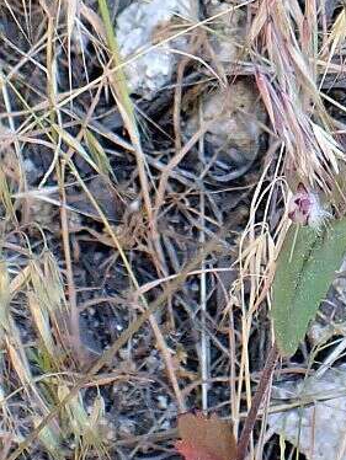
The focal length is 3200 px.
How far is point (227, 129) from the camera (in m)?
0.779
